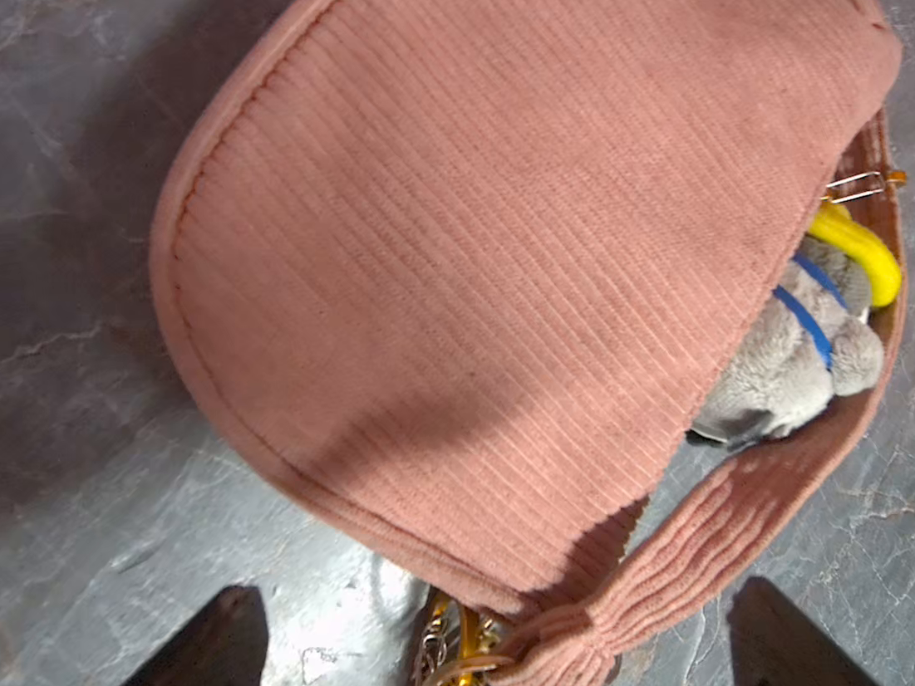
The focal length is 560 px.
To protect a centred gripper from the grey plush toy, on which side should a bumper pad go, right or left? right
To put the grey plush toy at the image centre by turning the camera, should the camera turn right or left? right
